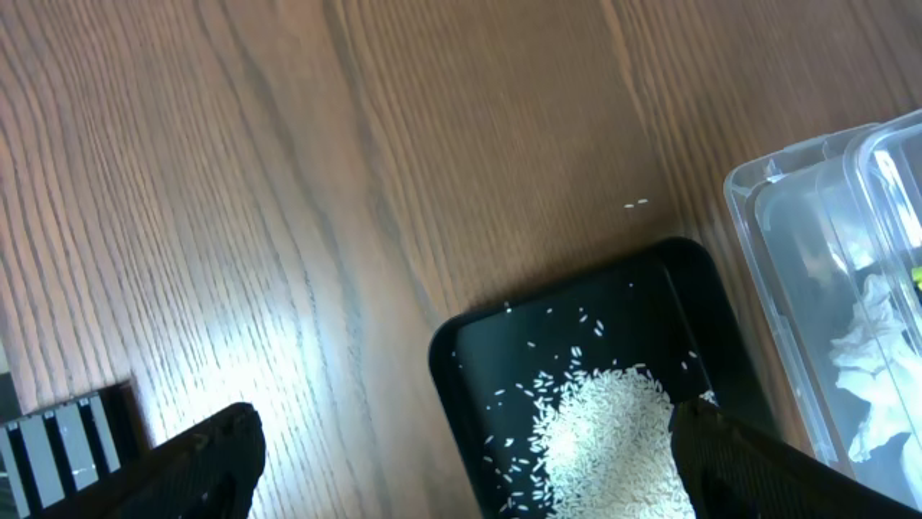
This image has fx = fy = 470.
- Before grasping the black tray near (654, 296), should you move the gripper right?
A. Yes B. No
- A
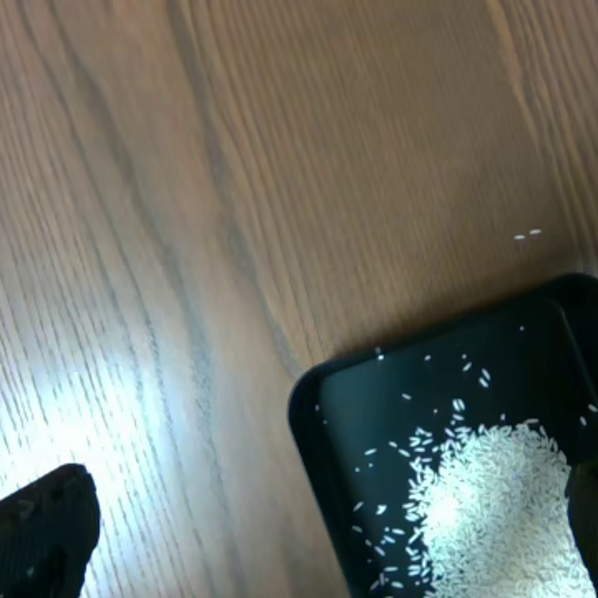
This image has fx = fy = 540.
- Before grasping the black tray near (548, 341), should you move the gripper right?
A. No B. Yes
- B
